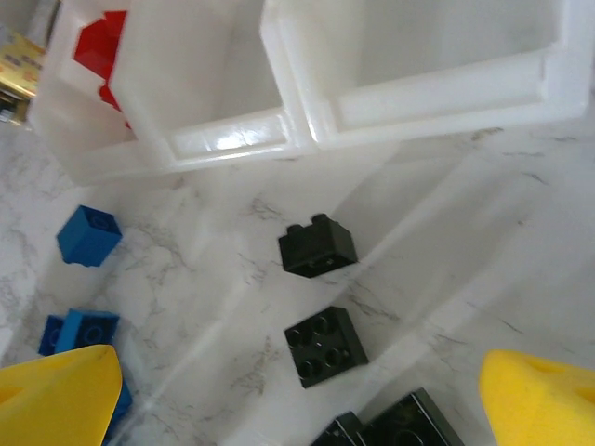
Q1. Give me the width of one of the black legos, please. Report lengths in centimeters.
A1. It measures about 4.1 cm.

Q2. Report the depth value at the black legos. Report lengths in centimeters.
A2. I'd estimate 18.4 cm.

